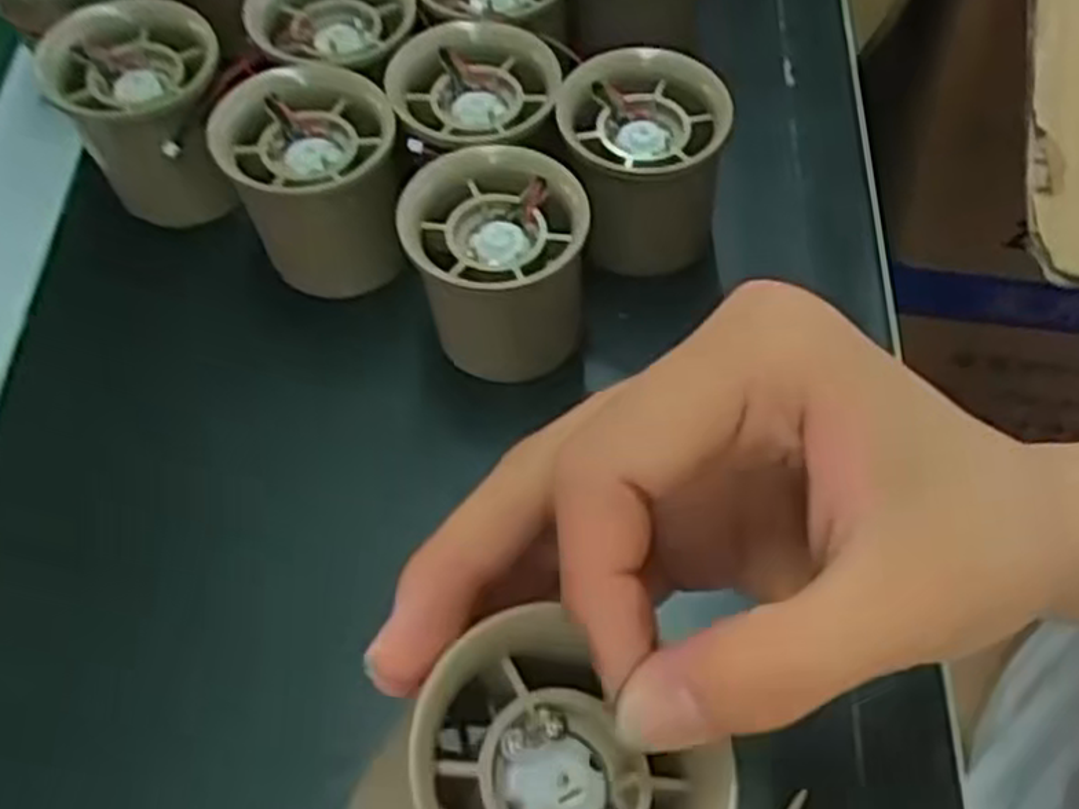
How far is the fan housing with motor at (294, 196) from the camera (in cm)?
33.7
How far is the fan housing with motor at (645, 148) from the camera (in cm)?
34.4
